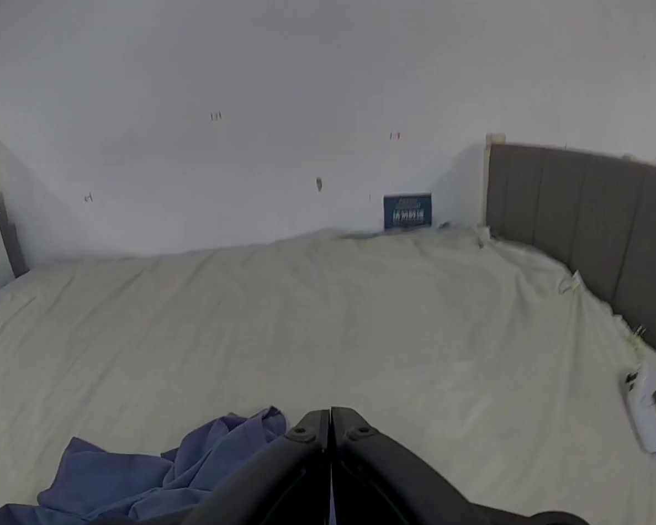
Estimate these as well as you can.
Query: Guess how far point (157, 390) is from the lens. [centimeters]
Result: 40.7
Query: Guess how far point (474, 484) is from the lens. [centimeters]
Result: 24.3
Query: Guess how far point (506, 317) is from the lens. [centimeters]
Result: 47.9
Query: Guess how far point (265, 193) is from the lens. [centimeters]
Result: 108.8
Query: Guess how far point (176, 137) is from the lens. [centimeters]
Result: 100.9
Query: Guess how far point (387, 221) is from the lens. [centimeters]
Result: 112.4
